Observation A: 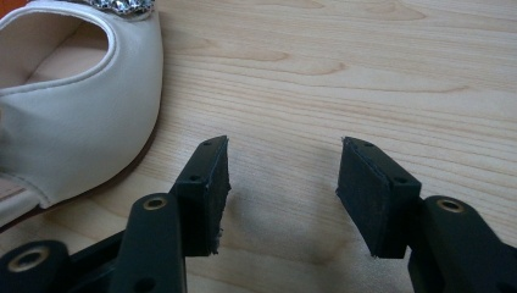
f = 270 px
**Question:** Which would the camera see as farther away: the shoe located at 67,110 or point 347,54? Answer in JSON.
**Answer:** {"value": "point 347,54"}

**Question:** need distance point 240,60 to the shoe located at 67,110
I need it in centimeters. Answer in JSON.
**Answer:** {"value_cm": 9.8}

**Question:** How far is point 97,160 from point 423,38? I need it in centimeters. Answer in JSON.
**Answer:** {"value_cm": 19.0}

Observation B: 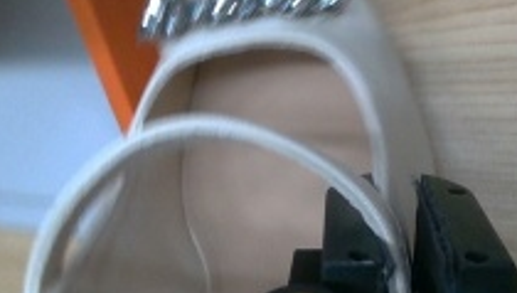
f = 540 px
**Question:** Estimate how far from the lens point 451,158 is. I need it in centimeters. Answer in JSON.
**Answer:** {"value_cm": 14.6}

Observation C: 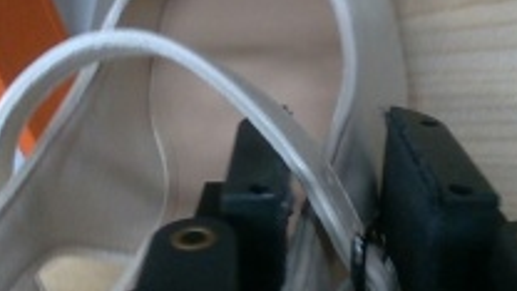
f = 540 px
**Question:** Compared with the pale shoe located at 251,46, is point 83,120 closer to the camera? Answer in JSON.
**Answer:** {"value": true}

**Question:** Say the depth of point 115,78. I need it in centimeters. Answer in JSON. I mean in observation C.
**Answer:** {"value_cm": 14.9}

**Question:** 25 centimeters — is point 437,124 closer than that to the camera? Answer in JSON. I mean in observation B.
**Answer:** {"value": true}

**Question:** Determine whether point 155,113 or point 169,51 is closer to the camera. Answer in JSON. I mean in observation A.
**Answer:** {"value": "point 155,113"}

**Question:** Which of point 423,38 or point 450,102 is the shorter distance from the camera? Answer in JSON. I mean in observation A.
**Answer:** {"value": "point 450,102"}

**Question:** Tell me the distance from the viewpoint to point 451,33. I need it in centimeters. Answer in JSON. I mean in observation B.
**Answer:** {"value_cm": 16.0}

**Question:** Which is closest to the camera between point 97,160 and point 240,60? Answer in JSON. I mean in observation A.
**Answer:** {"value": "point 97,160"}

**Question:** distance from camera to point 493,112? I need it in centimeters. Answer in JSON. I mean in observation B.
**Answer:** {"value_cm": 14.5}

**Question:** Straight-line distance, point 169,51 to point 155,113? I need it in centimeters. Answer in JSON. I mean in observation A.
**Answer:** {"value_cm": 5.9}

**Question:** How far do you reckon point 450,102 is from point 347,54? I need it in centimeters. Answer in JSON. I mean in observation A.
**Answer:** {"value_cm": 6.0}

